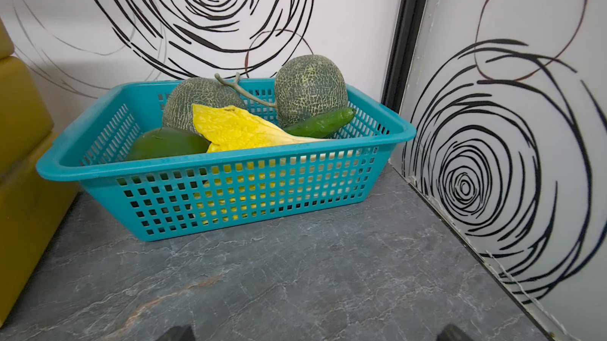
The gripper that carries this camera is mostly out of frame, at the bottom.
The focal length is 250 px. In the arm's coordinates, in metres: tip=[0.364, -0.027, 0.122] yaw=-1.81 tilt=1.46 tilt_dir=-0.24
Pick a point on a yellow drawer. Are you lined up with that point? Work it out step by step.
Yellow drawer: pixel (39, 201)
Spot straight below the gripper: below the image
Offset right in the image ≈ -0.278 m
Offset up in the image ≈ 0.155 m
Image right, in the arm's axes = (cos(yaw), sin(yaw)) = (cos(-1.81), sin(-1.81)) = (-0.237, -0.972)
Image up, in the arm's axes = (-sin(yaw), cos(yaw)) = (0.972, -0.237)
Move = offset right × image right + offset up × image up = -0.278 × (-0.237, -0.972) + 0.155 × (0.972, -0.237) = (0.217, 0.233) m
New position = tip + move = (0.364, -0.027) + (0.217, 0.233) = (0.581, 0.206) m
Length of the move = √(0.217² + 0.233²) = 0.318 m
Lined up (within 0.02 m)? 0.318 ≥ 0.02, so no
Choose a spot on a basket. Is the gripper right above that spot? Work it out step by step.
Basket: pixel (175, 196)
Spot straight below the gripper: below the image
Offset right in the image ≈ -0.133 m
Offset up in the image ≈ 0.147 m
Image right, in the arm's axes = (cos(yaw), sin(yaw)) = (cos(-1.81), sin(-1.81)) = (-0.237, -0.972)
Image up, in the arm's axes = (-sin(yaw), cos(yaw)) = (0.972, -0.237)
Move = offset right × image right + offset up × image up = -0.133 × (-0.237, -0.972) + 0.147 × (0.972, -0.237) = (0.174, 0.094) m
New position = tip + move = (0.364, -0.027) + (0.174, 0.094) = (0.538, 0.067) m
Length of the move = √(0.174² + 0.094²) = 0.198 m
Lined up (within 0.02 m)? 0.198 ≥ 0.02, so no
